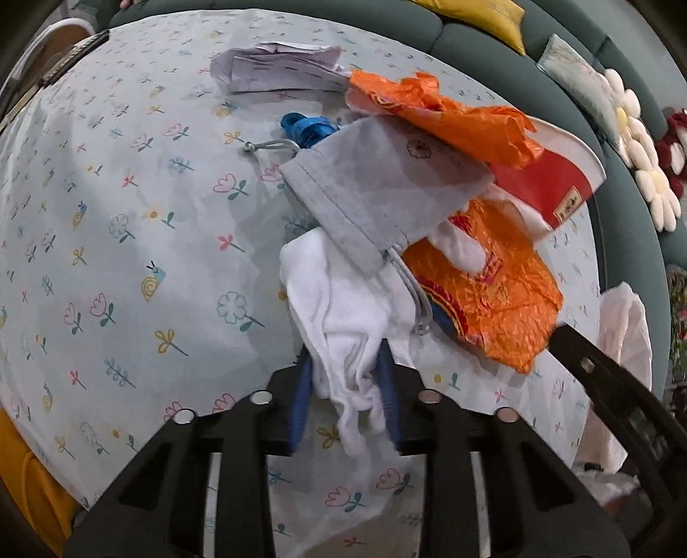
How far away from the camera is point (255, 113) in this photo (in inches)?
6.41

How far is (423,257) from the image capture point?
137mm

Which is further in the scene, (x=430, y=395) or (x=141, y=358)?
(x=141, y=358)

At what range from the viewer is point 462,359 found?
0.144 m

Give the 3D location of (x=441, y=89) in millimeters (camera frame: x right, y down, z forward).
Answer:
(108, -211, 224)

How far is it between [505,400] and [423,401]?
120mm

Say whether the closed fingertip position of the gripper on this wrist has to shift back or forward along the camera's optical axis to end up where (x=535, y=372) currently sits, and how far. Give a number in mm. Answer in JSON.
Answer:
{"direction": "forward", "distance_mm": 23}

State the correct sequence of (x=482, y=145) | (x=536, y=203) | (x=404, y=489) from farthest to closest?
(x=536, y=203), (x=404, y=489), (x=482, y=145)

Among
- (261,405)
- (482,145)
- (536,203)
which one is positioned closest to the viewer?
(261,405)

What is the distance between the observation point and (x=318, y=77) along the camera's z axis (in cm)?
16.7

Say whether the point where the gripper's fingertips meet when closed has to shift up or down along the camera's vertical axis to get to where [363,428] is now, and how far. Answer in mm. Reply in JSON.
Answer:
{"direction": "down", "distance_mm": 43}

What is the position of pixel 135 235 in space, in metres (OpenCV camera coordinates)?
(-0.126, -0.026, 0.122)

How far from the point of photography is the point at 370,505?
110 millimetres

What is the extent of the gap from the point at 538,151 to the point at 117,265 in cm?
24.4

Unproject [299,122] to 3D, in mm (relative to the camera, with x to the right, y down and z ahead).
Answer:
(-28, -96, 141)

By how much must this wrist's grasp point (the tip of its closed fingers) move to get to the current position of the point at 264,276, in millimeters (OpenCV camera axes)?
(-42, -36, 4)

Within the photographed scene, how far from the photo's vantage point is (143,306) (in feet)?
0.372

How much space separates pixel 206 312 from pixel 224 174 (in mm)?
86

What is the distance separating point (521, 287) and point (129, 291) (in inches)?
9.55

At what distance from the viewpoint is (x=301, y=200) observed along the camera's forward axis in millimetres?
116

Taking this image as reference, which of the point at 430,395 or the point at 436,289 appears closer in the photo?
the point at 430,395

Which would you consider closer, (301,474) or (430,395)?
(430,395)

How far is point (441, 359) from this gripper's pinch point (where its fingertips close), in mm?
59

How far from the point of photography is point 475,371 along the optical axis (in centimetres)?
14.4

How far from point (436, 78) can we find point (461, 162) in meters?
0.103

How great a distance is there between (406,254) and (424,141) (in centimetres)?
6.3

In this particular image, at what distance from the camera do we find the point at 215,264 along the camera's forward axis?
130mm
